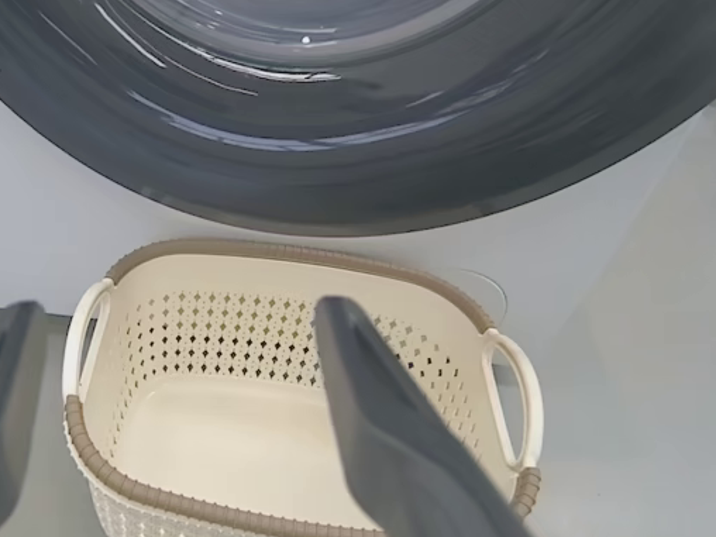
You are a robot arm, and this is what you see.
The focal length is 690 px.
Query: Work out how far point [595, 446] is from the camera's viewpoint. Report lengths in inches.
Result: 27.0 inches.
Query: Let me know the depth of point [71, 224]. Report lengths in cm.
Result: 50.9 centimeters.
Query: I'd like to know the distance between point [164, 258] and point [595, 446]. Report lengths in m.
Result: 0.421 meters.
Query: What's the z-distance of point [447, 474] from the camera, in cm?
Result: 7.8 centimeters.
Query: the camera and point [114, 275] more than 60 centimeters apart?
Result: No.
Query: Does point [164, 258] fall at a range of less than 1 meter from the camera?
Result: Yes.
